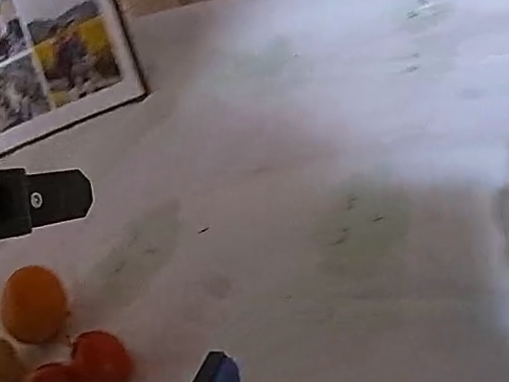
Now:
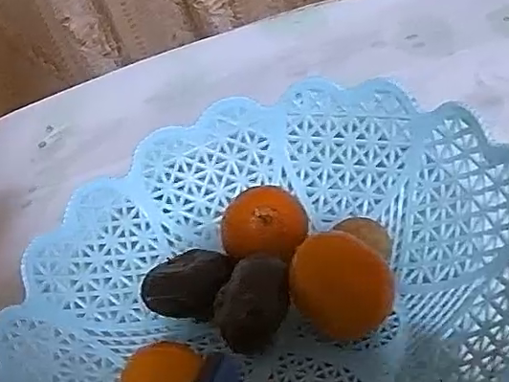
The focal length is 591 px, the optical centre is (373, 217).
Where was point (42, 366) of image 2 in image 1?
out of view
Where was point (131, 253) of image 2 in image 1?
out of view
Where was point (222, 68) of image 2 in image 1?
out of view
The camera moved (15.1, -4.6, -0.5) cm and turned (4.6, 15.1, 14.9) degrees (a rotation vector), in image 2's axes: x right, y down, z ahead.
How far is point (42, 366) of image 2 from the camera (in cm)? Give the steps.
Match in image 1: out of view, so can't triangulate
Depth ≈ 20.0 cm
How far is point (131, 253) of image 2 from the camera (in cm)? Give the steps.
Match in image 1: out of view, so can't triangulate
Depth ≈ 25.9 cm
